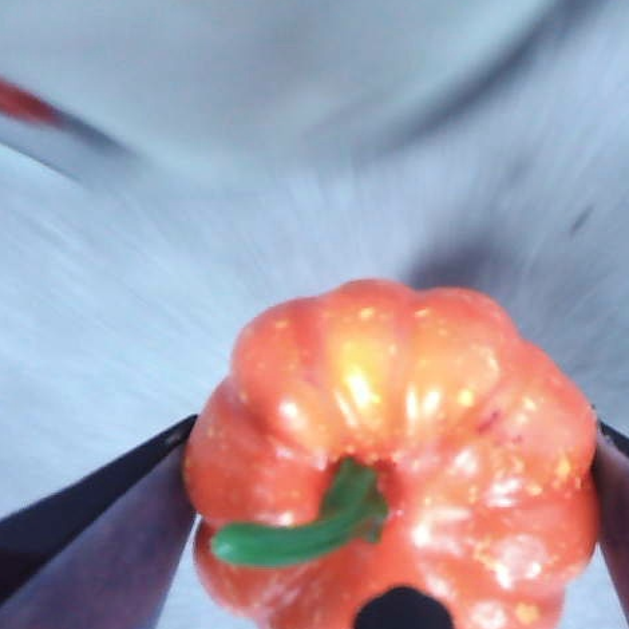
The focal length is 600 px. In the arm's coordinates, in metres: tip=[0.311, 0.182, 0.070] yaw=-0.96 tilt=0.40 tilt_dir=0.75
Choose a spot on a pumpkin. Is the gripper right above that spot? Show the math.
Pumpkin: pixel (396, 465)
Going straight down, the gripper lands at: (392, 431)
Offset right in the picture ≈ 0.003 m
Offset up in the picture ≈ 0.000 m
Picture right, in the arm's axes = (cos(yaw), sin(yaw)) = (cos(-0.96), sin(-0.96)) = (0.574, -0.819)
Picture up, in the arm's axes = (-sin(yaw), cos(yaw)) = (0.819, 0.574)
Move = offset right × picture right + offset up × picture up = 0.003 × (0.574, -0.819) + 0.000 × (0.819, 0.574) = (0.002, -0.002) m
New position = tip + move = (0.311, 0.182) + (0.002, -0.002) = (0.313, 0.180) m
Length of the move = √(0.002² + (-0.002)²) = 0.003 m
Lined up (within 0.02 m)? 0.003 < 0.02, so yes
